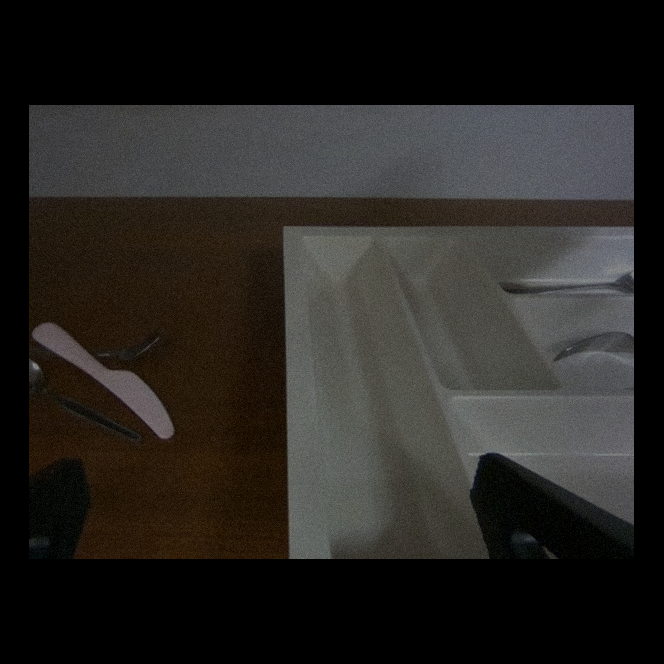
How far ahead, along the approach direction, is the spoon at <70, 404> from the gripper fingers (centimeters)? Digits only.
17.6

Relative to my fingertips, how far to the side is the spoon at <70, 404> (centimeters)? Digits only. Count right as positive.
-15.8

